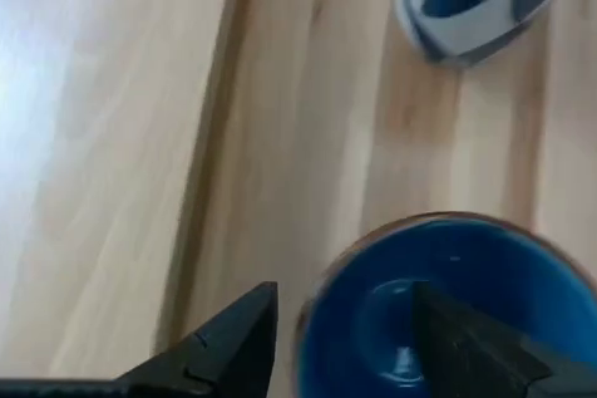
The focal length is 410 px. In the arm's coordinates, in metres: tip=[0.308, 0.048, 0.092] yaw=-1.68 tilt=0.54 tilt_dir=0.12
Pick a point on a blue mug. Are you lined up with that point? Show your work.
Blue mug: at (361, 294)
Going straight down, the gripper lands at: (358, 301)
Gap right in the image: about 0.002 m
Gap up in the image: about 0.003 m
Image right, in the arm's axes = (cos(yaw), sin(yaw)) = (cos(-1.68), sin(-1.68)) = (-0.109, -0.994)
Image up, in the arm's axes = (-sin(yaw), cos(yaw)) = (0.994, -0.109)
Move = gap right * image right + gap up * image up = 0.002 * (-0.109, -0.994) + 0.003 * (0.994, -0.109) = (0.003, -0.002) m
Goal = tip + move = (0.308, 0.048) + (0.003, -0.002) = (0.311, 0.046) m
Distance to move = sqrt(0.003^2 + (-0.002)^2) = 0.004 m
Lined up (within 0.02 m)? 0.004 < 0.02, so yes
